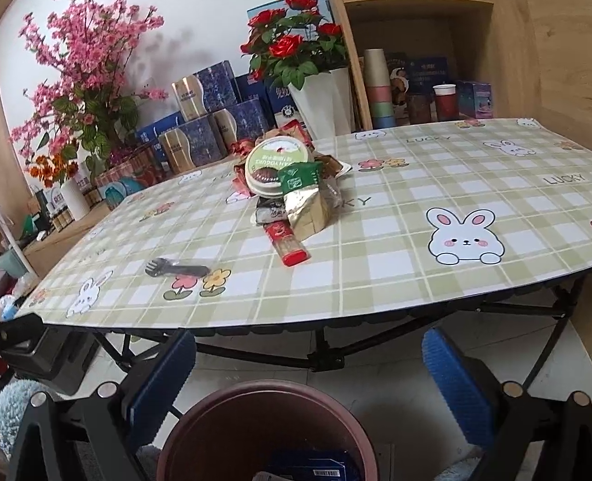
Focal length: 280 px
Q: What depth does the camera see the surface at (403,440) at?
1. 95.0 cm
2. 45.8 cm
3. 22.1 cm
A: 2
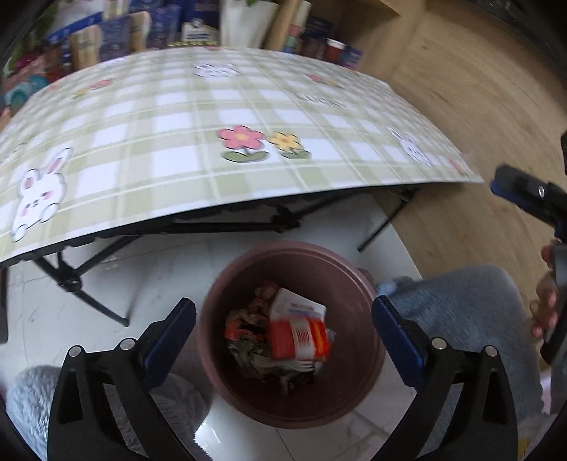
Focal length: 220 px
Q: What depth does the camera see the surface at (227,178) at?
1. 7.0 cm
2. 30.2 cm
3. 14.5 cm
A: 3
